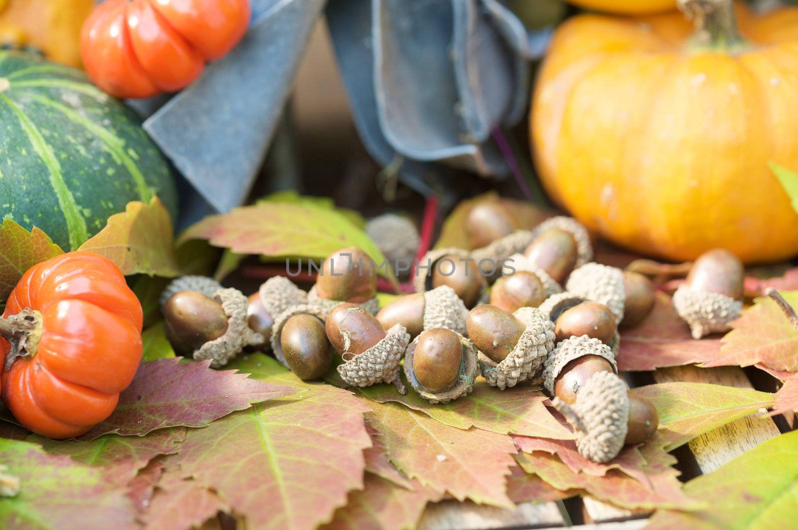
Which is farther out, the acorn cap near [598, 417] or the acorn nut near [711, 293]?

acorn nut

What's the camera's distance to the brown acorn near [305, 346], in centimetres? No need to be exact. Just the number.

23

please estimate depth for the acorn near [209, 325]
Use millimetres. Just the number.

239

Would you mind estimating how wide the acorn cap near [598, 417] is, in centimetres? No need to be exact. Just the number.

2

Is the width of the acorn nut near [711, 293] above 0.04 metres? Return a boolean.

false

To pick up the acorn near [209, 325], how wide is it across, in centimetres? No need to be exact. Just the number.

2

